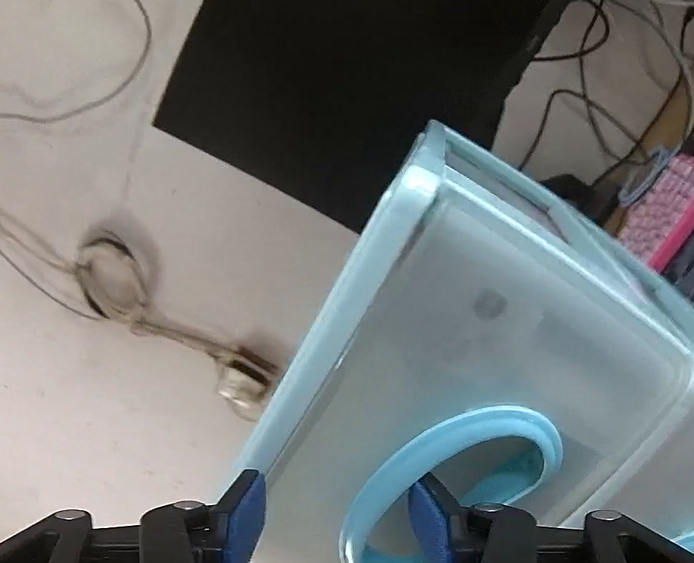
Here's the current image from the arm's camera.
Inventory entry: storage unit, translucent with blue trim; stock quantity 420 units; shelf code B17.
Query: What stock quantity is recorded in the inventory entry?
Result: The recorded stock quantity is 420 units.
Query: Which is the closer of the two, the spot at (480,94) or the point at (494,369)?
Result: The point at (494,369) is the nearer one.
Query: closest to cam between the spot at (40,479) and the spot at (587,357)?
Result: The closer one is the spot at (587,357).
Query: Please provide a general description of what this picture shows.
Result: The picture shows a translucent container with light blue edges and a curved light blue handle in front of a gripper, with a dark panel, assorted cables and a pink keyboard nearby.
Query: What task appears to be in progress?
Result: The gripper appears to be reaching for the curved light blue handle, possibly to pull it.
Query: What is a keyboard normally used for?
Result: A keyboard is normally used for typing text and commands into a computer.
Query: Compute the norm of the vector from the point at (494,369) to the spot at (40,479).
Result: Roughly 177.3cm.
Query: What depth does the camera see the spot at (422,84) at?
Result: 52.0cm.
